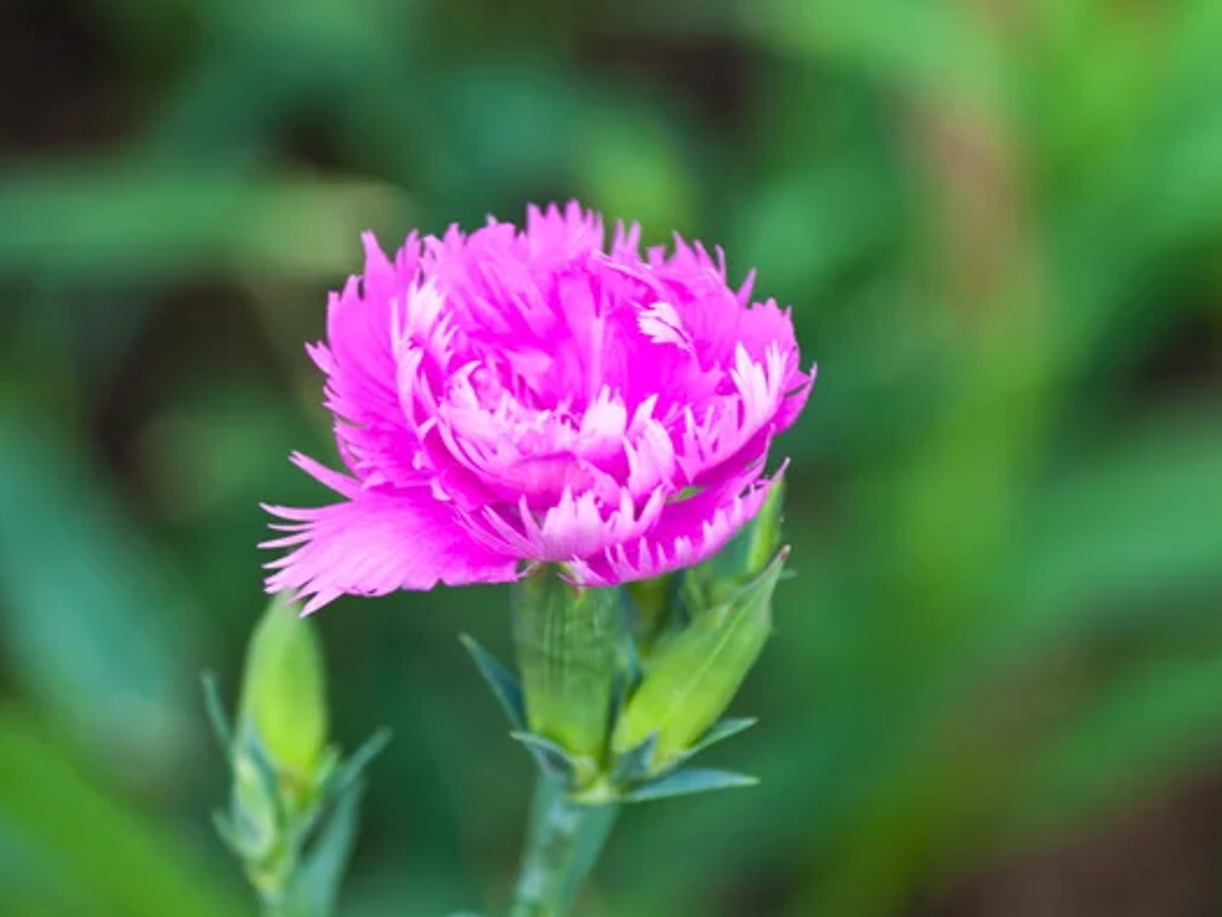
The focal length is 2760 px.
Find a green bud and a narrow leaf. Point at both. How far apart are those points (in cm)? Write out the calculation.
Green bud: at (699, 673), depth ≈ 21.1 cm
Narrow leaf: at (690, 783), depth ≈ 21.4 cm
Offset across the image ≈ 0.9 cm
Depth offset = 21.4 − 21.1 = 0.3 cm
Straight-line distance = √(offset across the image² + depth offset²) = √(0.9² + 0.3²) = 0.9 cm
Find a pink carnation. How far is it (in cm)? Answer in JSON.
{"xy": [541, 413], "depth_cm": 19.8}
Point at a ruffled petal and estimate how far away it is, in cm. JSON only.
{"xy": [378, 550], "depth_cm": 19.7}
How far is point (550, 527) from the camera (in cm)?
19.3
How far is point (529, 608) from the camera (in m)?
0.210
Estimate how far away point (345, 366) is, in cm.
20.3
